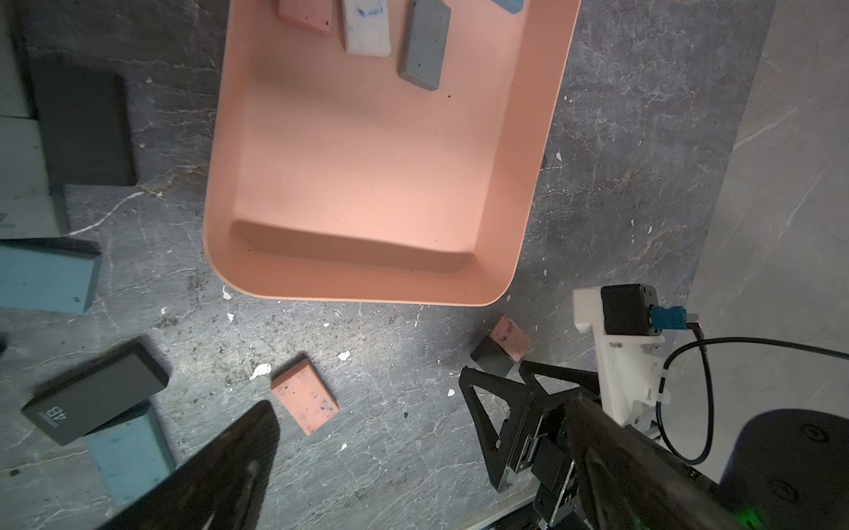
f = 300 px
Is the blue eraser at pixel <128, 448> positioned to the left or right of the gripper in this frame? left
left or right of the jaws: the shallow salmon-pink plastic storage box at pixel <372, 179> left
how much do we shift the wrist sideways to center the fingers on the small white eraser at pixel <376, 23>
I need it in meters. left: 0.026 m
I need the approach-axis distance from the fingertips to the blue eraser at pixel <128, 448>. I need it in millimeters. 31 mm
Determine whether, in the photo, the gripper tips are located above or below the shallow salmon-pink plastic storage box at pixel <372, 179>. below
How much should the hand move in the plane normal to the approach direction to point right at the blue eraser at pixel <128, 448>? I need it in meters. left: 0.151 m, then down: 0.064 m
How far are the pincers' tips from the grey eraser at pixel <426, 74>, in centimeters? 17.5 cm
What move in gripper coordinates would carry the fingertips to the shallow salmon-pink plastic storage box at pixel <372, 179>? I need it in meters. left: 0.032 m, then up: 0.042 m, then forward: 0.127 m
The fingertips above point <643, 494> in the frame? yes
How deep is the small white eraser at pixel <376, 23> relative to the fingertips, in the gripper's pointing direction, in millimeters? 138 mm
